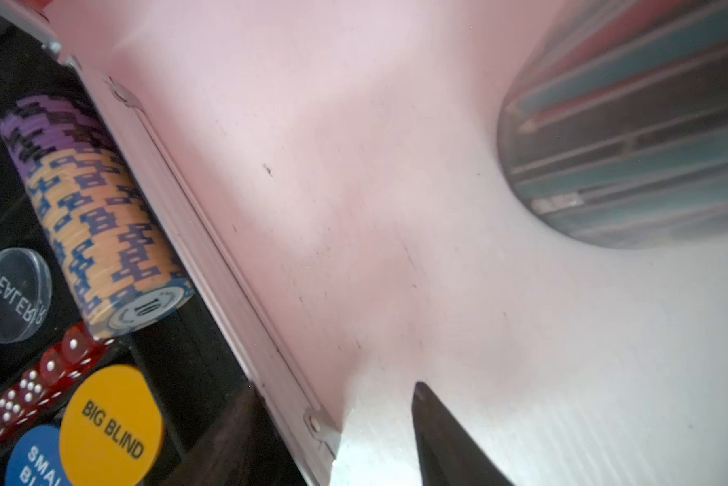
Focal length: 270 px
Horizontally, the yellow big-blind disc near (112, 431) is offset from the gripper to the left.
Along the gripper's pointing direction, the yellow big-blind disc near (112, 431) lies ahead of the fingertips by 1 cm.
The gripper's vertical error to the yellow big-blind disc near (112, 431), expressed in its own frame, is 4 cm down.
